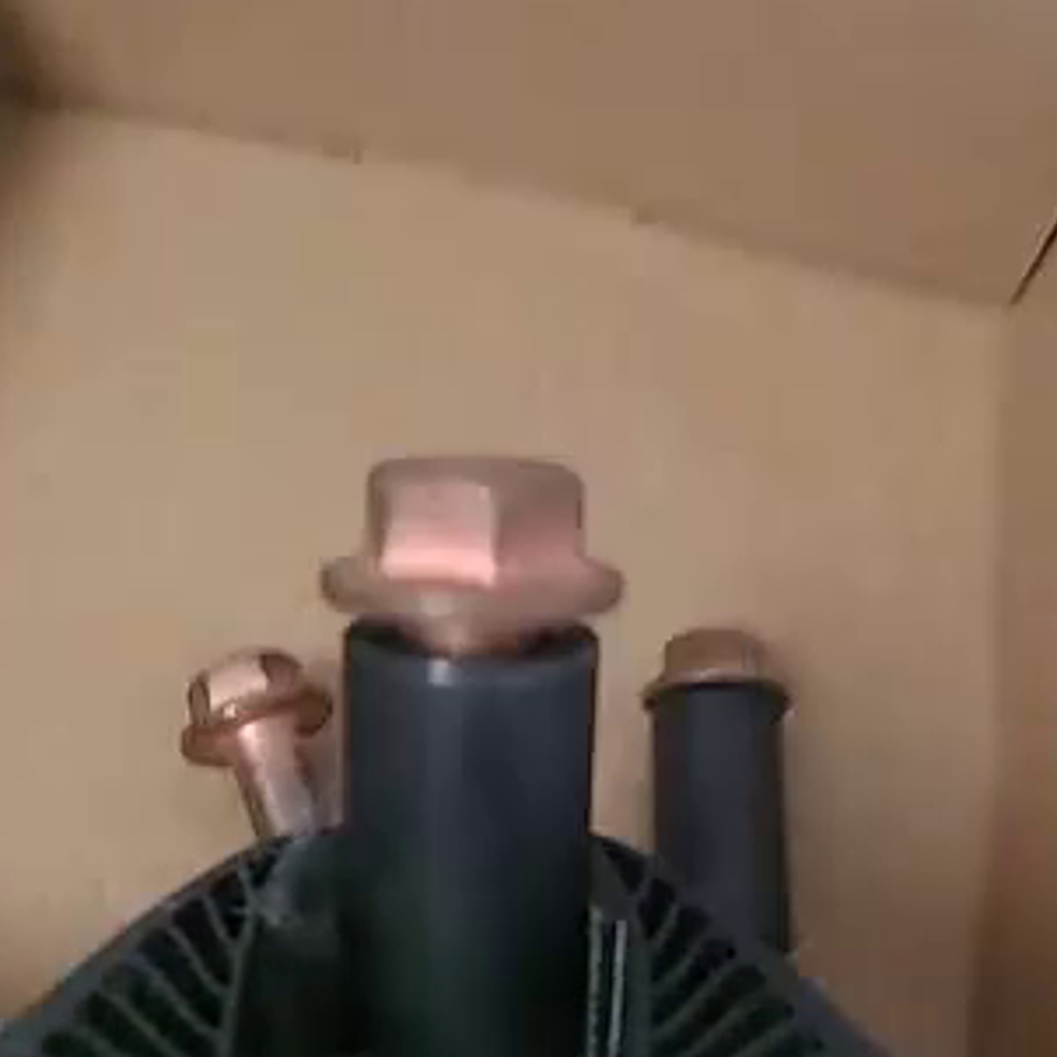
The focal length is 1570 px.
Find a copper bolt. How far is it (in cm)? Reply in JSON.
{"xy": [257, 701], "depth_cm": 20.7}
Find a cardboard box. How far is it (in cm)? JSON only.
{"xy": [124, 155], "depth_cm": 26.7}
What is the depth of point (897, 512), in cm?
25.6
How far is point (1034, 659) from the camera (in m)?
0.23
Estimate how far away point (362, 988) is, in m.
0.12
